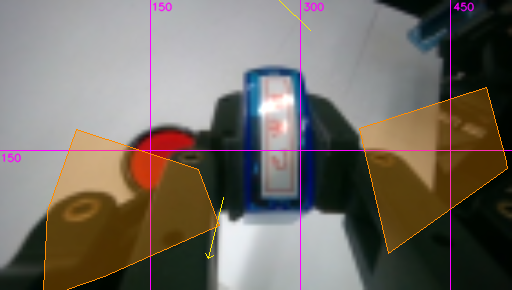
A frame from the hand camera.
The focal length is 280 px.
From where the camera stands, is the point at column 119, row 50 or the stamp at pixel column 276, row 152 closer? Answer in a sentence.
Between the point at column 119, row 50 and the stamp at pixel column 276, row 152, the lens is nearest to the stamp at pixel column 276, row 152.
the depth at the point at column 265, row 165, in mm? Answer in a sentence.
The camera is separated from the point at column 265, row 165 by 95 millimeters.
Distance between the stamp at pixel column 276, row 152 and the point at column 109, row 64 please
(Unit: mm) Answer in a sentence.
As the crow flies, the stamp at pixel column 276, row 152 to the point at column 109, row 64 is 248 millimeters.
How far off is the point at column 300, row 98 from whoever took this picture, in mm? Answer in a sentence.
By my estimate, the point at column 300, row 98 is 102 millimeters from the camera.
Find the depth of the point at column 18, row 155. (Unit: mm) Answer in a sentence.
By my estimate, the point at column 18, row 155 is 210 millimeters from the camera.
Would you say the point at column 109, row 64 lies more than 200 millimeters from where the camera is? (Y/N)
Y
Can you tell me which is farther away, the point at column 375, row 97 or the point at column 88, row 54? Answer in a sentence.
Of the point at column 375, row 97 and the point at column 88, row 54, the one farther from the camera is the point at column 375, row 97.
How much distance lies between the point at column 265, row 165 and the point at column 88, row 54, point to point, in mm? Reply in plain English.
Straight-line distance, the point at column 265, row 165 to the point at column 88, row 54: 267 millimeters.
